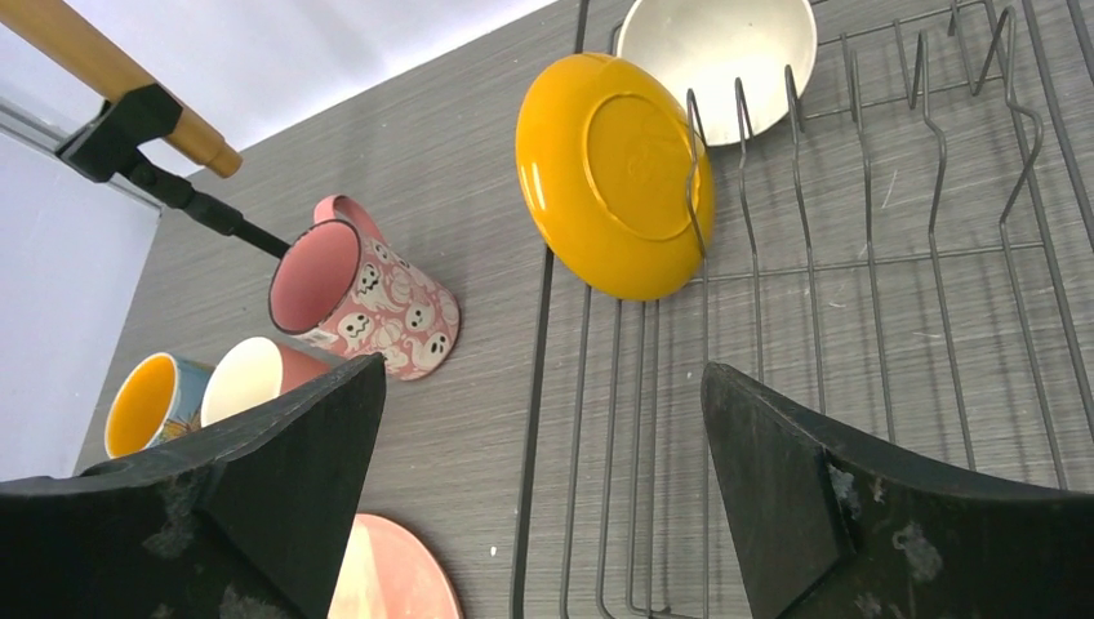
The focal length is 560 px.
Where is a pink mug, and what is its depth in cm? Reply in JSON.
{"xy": [355, 302], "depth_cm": 35.9}
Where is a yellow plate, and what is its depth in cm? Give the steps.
Position in the image: (601, 123)
Edges: (593, 55), (617, 296)
Span in pixels = sqrt((617 - 593)^2 + (296 - 55)^2) = 242 px
Real span ≈ 13.6 cm
Depth = focal length * real span / span in pixels = 560 * 13.6 / 242 = 31.5 cm
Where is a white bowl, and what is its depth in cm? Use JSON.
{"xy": [701, 41], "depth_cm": 37.2}
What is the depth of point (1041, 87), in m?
0.321
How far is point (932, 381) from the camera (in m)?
0.291
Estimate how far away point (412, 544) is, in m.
0.384
